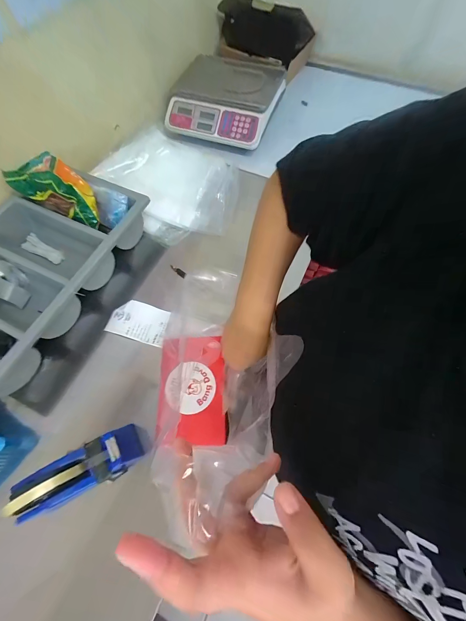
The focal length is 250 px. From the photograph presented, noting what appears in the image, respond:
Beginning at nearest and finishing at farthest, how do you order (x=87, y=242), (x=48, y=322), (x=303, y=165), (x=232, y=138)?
1. (x=303, y=165)
2. (x=48, y=322)
3. (x=87, y=242)
4. (x=232, y=138)

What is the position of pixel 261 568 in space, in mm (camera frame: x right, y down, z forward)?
(16, 143, 137)

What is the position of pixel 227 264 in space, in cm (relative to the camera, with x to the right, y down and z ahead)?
(-1.6, -13.3, 70.9)

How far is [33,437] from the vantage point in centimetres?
48.6

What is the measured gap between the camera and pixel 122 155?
65.5cm

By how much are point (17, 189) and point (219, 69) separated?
0.73m

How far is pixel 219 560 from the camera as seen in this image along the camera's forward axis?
134 millimetres

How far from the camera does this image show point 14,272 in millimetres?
526

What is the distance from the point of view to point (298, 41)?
1.03 meters

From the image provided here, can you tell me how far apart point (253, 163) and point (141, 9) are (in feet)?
2.00

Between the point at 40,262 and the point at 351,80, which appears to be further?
the point at 351,80

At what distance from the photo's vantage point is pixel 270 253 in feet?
1.04

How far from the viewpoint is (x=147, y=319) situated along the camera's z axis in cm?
52.3

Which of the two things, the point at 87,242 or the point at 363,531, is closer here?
the point at 363,531

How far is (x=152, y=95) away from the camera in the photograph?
0.99 metres

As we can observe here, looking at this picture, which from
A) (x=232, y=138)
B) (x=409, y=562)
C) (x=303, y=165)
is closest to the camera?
(x=409, y=562)

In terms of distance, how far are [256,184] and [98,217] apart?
1.428ft

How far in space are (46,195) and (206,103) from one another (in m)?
0.56

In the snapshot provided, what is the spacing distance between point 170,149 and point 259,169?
26.08 inches

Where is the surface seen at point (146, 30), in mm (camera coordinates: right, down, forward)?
(-270, -876, 774)

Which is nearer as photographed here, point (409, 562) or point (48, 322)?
point (409, 562)

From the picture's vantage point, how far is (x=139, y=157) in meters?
0.66
